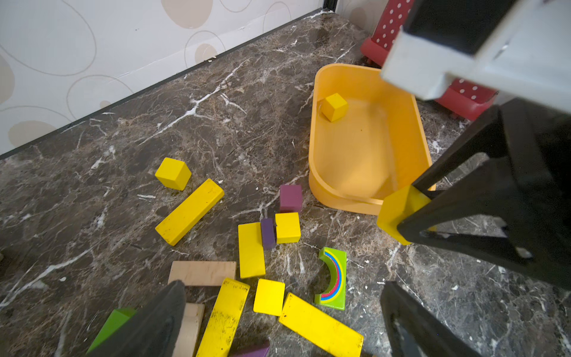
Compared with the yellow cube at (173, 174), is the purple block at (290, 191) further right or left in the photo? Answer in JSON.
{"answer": "right"}
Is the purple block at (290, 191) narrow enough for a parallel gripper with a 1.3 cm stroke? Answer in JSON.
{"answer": false}
